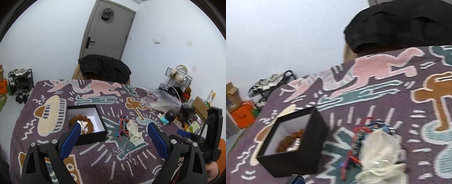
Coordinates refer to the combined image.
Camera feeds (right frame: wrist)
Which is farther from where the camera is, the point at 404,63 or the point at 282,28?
the point at 282,28

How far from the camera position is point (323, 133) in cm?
35.3

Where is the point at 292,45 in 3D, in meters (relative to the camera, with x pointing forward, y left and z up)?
(1.930, 0.523, 0.505)

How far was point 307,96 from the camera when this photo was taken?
0.56m

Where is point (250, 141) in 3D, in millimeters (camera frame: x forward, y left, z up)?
(480, 263, -128)

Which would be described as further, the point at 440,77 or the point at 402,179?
the point at 440,77

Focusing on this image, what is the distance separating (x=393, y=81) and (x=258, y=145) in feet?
1.27

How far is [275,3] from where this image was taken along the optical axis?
171.6cm

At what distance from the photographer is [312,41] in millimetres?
1869

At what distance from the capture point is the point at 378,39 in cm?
68.0

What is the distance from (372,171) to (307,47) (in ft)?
6.00

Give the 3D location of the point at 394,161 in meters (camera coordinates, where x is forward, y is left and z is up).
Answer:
(0.227, -0.073, -0.093)

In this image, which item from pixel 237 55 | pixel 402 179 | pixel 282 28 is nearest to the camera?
pixel 402 179

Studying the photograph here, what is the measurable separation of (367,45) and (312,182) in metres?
0.57

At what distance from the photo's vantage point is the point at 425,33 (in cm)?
59.0

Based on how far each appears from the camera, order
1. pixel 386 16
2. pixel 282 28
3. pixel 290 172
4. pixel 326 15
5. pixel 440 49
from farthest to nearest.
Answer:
pixel 282 28
pixel 326 15
pixel 386 16
pixel 440 49
pixel 290 172

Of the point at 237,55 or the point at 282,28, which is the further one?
the point at 237,55

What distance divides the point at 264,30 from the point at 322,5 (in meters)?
0.71

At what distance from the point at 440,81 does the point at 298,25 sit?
5.621ft

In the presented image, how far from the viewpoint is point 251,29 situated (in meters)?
1.91

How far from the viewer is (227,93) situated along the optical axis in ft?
7.58

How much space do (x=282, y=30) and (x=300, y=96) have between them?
152.1cm

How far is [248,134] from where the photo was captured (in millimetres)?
519
